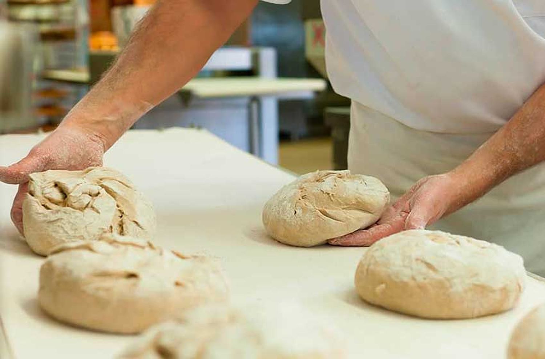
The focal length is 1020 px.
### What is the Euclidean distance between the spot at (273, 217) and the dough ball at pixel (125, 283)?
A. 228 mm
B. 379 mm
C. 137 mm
B

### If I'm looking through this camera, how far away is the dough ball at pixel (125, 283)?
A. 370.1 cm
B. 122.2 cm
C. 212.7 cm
B

